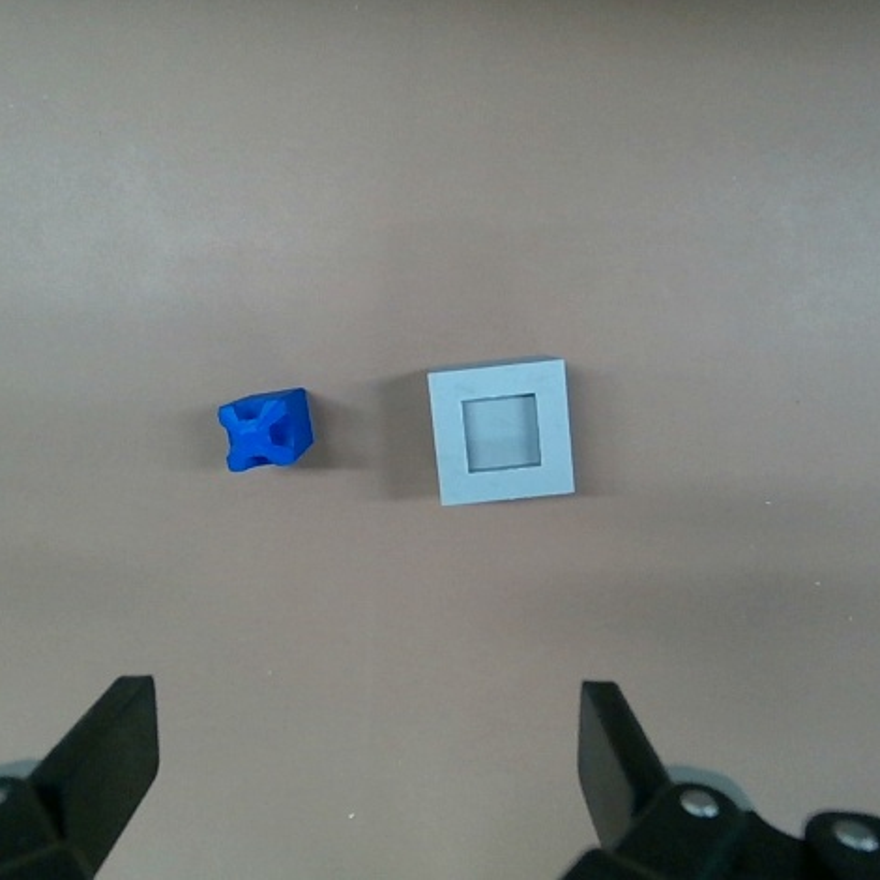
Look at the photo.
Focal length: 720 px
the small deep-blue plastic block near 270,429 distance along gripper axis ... 33.7cm.
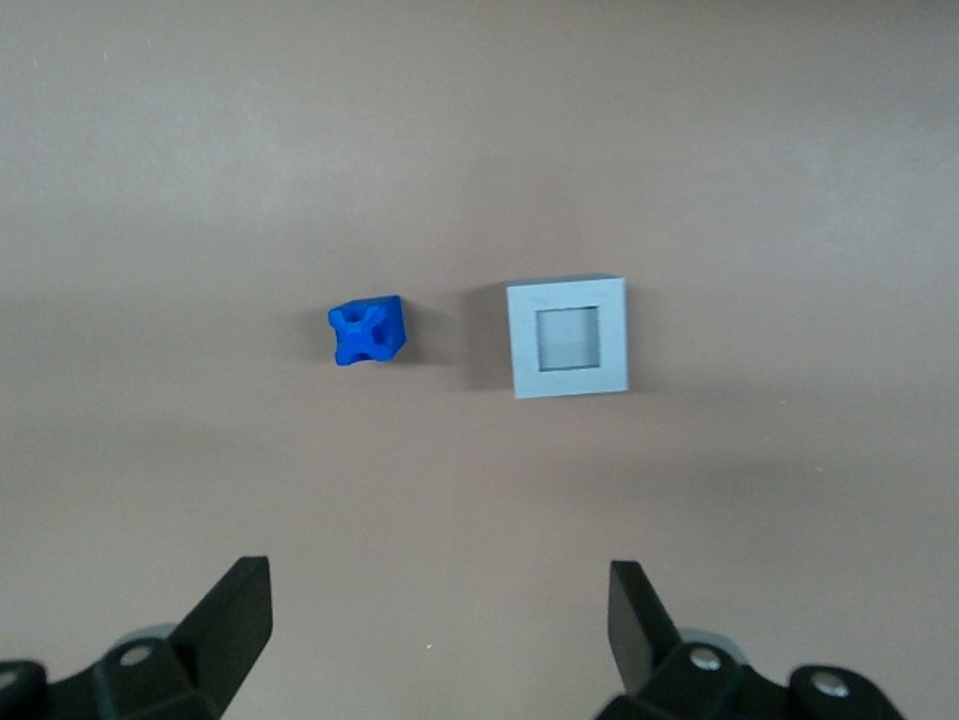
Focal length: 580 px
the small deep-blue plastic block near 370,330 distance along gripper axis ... 30.0cm.
